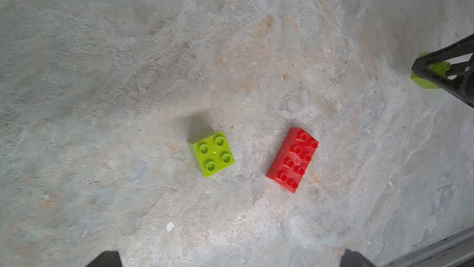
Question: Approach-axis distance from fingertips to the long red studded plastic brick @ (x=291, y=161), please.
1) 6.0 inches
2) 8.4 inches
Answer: 1

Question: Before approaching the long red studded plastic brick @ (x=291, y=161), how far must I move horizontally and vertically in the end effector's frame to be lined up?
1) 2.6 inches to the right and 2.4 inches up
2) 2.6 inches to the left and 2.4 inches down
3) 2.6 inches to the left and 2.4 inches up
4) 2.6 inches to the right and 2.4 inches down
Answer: 4

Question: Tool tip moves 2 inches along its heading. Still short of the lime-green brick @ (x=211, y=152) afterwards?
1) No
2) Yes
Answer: 2

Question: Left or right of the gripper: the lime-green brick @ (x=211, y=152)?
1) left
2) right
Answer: 1

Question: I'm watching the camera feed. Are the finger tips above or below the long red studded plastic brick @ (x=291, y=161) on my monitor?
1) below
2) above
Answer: 1

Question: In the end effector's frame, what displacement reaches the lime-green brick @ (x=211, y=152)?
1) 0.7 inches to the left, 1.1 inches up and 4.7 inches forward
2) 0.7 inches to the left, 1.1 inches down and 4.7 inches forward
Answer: 2

